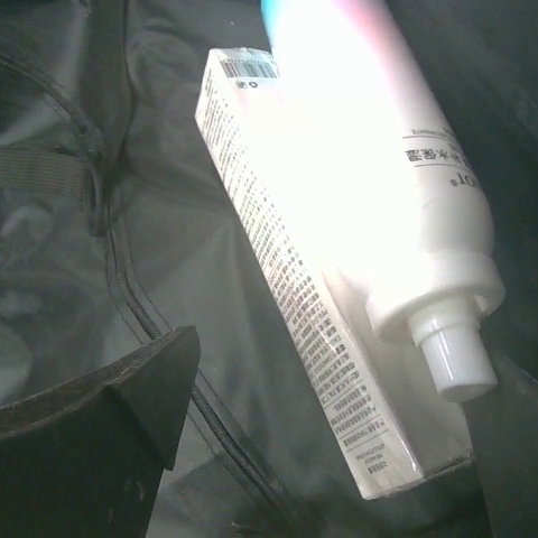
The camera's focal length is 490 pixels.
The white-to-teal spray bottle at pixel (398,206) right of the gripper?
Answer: Yes.
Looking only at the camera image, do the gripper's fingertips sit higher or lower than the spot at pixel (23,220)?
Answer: Lower.
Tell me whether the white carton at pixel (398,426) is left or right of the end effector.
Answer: Right.
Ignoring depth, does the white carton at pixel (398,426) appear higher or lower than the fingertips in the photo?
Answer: Lower.
